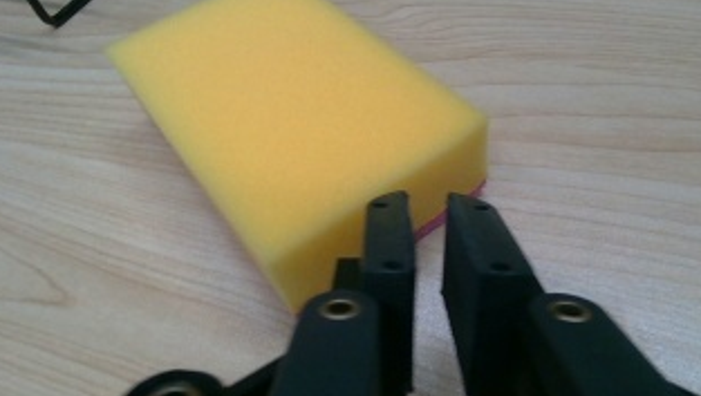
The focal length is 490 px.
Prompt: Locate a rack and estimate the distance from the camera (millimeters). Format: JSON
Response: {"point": null, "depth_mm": null}

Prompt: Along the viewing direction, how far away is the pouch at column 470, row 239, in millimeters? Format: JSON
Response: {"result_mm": null}

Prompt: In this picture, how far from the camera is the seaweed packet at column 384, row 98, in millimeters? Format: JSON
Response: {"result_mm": null}

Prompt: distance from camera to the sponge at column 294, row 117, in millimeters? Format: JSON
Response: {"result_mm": 118}

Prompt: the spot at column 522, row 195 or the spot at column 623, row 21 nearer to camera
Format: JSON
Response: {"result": "spot at column 522, row 195"}

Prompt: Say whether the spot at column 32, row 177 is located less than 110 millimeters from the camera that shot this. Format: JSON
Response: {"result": false}

